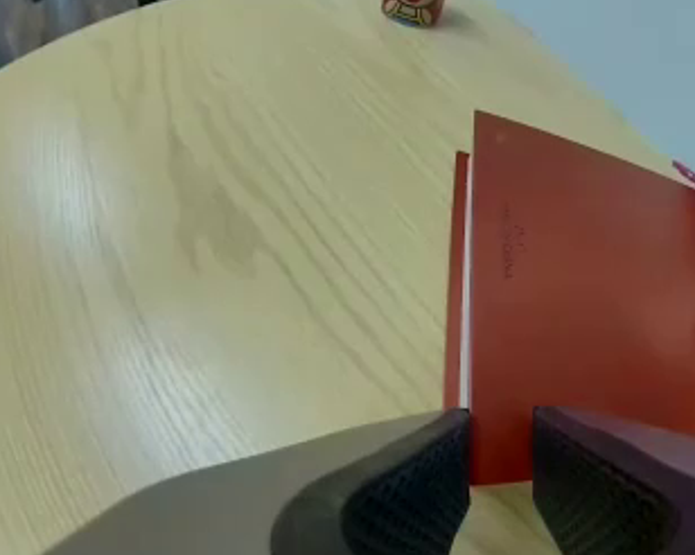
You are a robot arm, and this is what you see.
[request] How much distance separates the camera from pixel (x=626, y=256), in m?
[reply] About 0.117 m.
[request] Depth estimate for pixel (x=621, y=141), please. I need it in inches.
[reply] About 8.3 in.
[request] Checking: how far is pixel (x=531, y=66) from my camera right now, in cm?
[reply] About 24.0 cm.
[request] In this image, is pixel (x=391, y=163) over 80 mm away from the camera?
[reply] Yes.
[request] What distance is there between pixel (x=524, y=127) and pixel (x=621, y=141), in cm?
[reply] About 15.7 cm.
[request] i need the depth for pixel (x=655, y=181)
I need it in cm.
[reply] About 13.5 cm.
